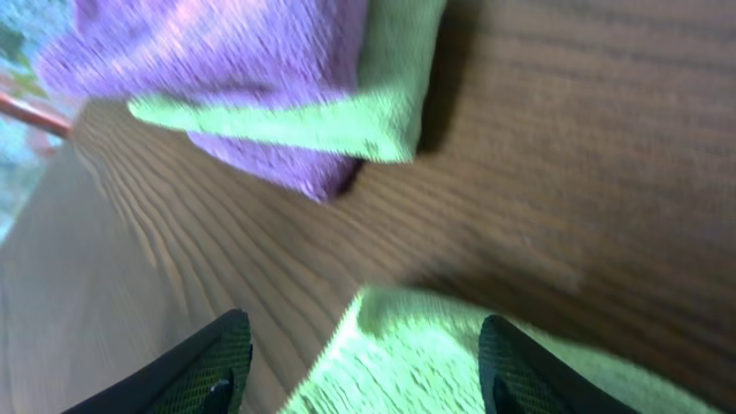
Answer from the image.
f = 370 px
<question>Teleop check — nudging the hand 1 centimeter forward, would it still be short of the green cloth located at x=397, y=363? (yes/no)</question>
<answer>yes</answer>
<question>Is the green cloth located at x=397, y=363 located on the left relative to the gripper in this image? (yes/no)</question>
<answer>no</answer>
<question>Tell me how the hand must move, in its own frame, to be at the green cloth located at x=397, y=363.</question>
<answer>12 mm right / 37 mm down / 27 mm forward</answer>
